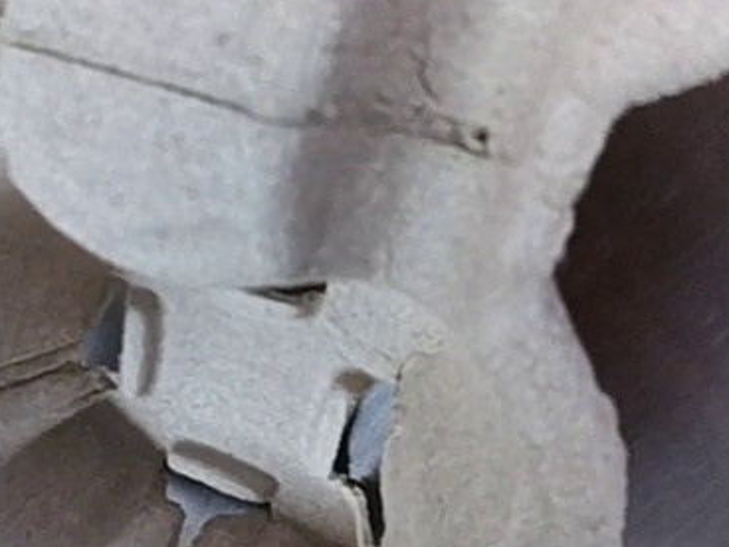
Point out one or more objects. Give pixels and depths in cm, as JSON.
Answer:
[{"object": "carrier", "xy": [270, 218], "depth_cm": 6.1}]

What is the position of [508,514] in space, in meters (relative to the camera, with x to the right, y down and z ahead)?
(0.014, 0.025, 0.065)

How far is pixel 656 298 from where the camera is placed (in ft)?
0.286

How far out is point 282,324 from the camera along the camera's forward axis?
10.0cm

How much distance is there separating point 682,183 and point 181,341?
79 millimetres

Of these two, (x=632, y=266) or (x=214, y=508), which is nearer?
(x=632, y=266)

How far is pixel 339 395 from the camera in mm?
102

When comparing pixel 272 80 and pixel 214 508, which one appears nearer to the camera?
pixel 272 80

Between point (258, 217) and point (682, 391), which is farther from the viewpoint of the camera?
point (682, 391)

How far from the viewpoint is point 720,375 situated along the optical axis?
0.088 meters

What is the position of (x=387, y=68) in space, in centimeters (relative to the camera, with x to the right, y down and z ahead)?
(0.2, -1.8, 5.8)

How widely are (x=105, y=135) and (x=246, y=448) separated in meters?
0.066

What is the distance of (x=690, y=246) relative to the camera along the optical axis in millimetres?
84

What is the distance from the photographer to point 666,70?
2.04 inches

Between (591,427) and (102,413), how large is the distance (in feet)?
0.286

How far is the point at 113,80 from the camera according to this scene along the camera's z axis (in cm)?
5.8

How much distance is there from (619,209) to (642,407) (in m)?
0.031

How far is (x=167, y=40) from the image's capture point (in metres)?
0.056
